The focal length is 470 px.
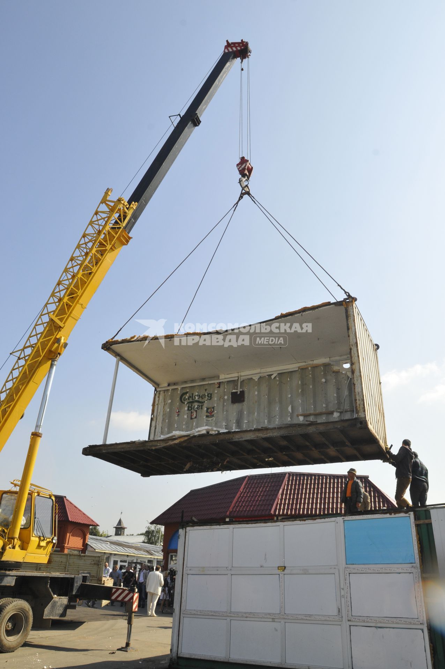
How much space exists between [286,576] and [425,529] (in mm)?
2087

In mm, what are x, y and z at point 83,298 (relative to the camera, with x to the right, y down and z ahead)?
(-3635, -957, 12375)

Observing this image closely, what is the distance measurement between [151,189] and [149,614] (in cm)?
1377

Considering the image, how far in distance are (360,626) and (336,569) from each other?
26.7 inches

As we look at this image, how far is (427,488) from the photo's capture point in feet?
28.2

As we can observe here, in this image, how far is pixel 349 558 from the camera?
20.6ft

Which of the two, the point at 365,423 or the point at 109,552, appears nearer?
the point at 365,423

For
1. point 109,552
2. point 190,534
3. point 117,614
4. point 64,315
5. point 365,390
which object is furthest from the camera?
point 109,552

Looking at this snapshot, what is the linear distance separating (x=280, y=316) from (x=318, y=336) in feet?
4.08

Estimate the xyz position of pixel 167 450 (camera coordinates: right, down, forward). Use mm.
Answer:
(-1367, 2886, 11695)

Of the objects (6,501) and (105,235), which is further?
(105,235)

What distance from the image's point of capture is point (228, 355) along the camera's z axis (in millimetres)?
12125

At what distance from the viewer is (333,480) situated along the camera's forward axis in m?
20.6

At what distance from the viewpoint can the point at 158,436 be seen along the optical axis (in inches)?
504

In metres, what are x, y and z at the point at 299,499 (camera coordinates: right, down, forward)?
(3.26, 6.97, 19.92)

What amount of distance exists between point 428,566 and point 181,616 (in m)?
3.87

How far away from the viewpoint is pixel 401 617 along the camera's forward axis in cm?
564

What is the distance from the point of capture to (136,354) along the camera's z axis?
12320mm

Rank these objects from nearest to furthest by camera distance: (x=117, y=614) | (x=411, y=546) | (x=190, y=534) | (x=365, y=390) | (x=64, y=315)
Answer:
(x=411, y=546)
(x=190, y=534)
(x=365, y=390)
(x=64, y=315)
(x=117, y=614)

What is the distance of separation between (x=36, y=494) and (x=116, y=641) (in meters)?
3.63

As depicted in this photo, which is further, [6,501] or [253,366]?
[253,366]

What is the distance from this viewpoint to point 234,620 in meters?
6.85

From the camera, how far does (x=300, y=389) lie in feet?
39.4
